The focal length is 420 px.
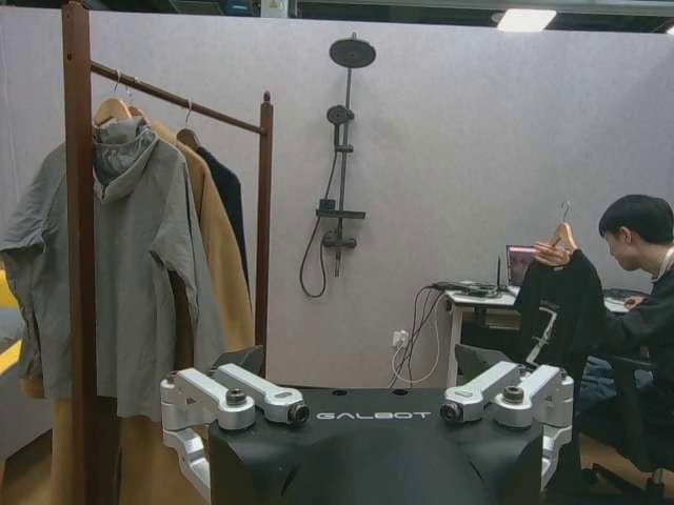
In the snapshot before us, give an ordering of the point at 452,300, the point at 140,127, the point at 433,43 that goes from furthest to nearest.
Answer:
1. the point at 433,43
2. the point at 452,300
3. the point at 140,127

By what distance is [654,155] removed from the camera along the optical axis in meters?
2.322

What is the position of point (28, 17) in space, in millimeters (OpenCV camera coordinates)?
(-1809, -1399, 2394)

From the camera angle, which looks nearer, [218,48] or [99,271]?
[99,271]

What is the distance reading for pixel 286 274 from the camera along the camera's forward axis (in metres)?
2.473

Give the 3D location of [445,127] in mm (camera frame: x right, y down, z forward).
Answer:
(603, -741, 2355)

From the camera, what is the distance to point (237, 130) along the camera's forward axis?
237.7cm

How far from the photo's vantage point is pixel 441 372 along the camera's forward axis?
2439 millimetres

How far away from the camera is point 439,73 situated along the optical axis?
7.639 feet

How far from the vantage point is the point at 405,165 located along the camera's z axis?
238.5 cm

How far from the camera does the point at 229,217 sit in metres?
1.094

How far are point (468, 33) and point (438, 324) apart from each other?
64.37 inches

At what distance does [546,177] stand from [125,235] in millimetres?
2225

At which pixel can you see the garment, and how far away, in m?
(563, 301), 1.279 m

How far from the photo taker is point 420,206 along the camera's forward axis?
2404 millimetres

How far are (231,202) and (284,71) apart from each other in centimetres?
156.6

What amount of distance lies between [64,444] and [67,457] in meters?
0.037

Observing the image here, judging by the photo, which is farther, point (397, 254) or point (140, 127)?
point (397, 254)
